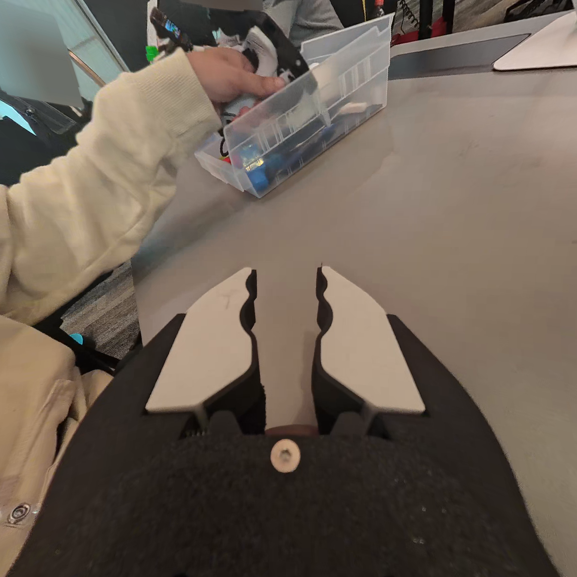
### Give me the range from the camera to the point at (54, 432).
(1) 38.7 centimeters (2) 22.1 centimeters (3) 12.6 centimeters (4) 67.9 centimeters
(2) 22.1 centimeters

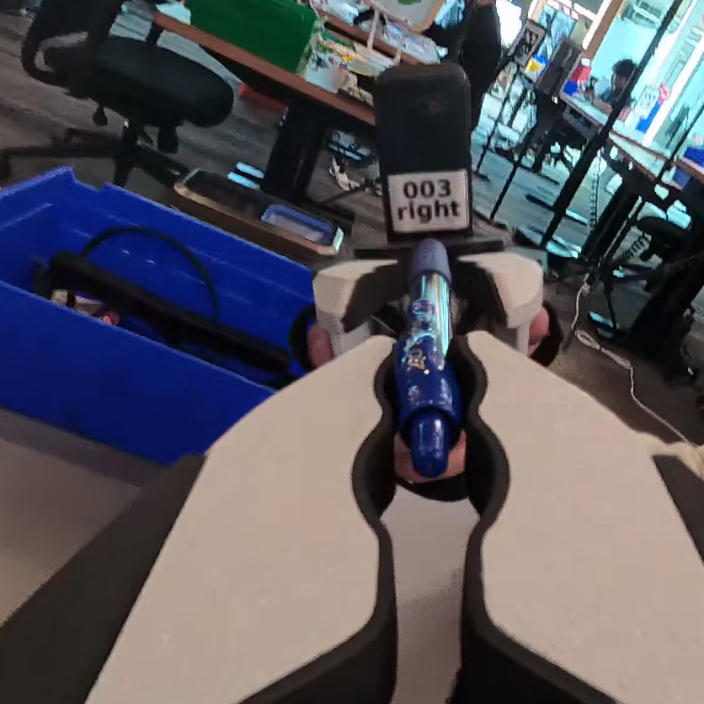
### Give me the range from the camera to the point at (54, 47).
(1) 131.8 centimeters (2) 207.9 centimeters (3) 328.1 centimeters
(2) 207.9 centimeters

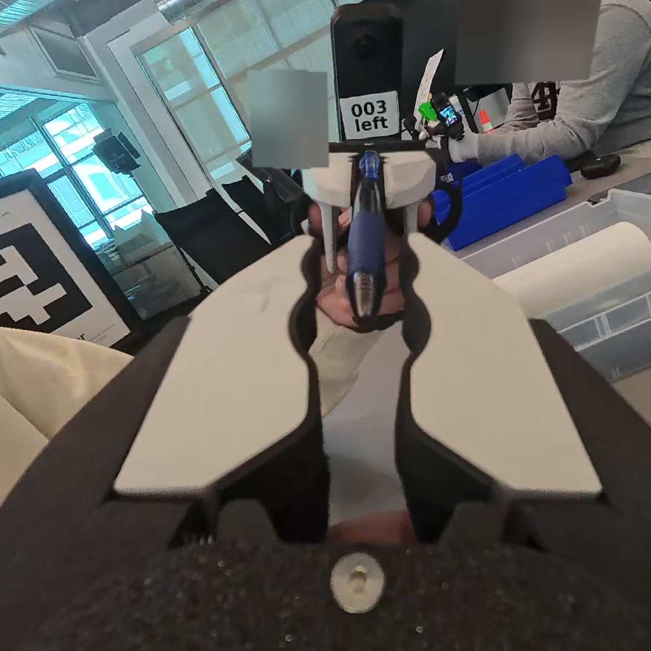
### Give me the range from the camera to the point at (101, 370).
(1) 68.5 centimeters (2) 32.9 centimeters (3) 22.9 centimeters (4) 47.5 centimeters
(4) 47.5 centimeters

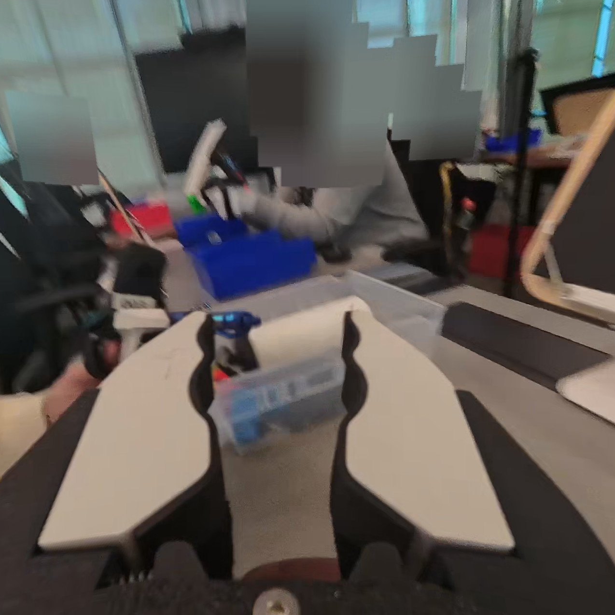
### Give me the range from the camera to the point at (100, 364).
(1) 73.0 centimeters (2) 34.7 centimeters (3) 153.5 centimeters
(2) 34.7 centimeters

